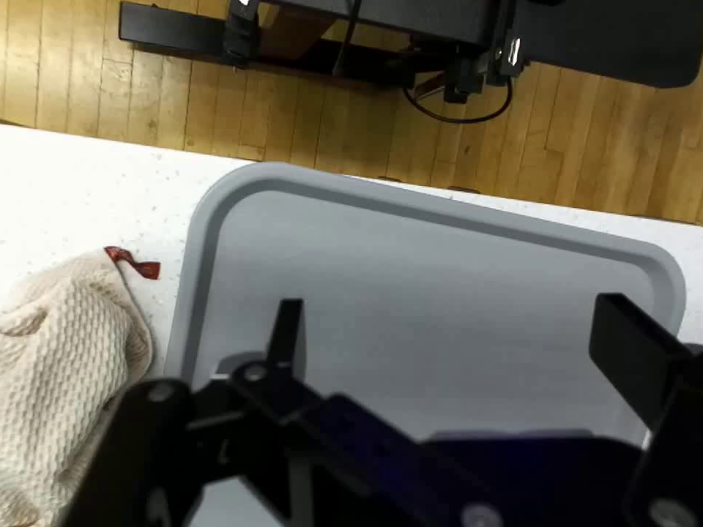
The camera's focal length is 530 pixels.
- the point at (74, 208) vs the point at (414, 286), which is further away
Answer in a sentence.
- The point at (414, 286) is further.
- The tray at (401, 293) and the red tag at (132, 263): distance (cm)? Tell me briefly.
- Straight line: 19.5 cm.
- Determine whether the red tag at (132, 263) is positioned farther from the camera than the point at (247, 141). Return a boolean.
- false
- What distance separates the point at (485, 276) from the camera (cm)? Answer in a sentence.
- It's 42.7 cm away.
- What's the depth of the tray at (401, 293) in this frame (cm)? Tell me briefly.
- About 41.3 cm.
